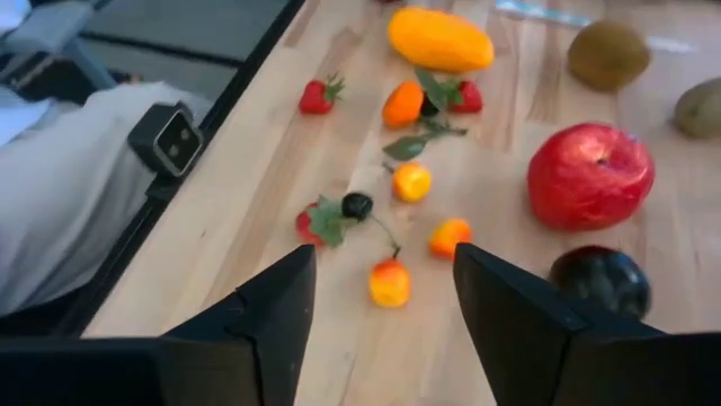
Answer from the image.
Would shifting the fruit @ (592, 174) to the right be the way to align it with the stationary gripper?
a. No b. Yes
a.
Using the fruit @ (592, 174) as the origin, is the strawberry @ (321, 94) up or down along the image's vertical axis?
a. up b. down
a.
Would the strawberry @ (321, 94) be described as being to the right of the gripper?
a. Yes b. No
b.
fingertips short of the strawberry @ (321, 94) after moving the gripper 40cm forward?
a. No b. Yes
a.
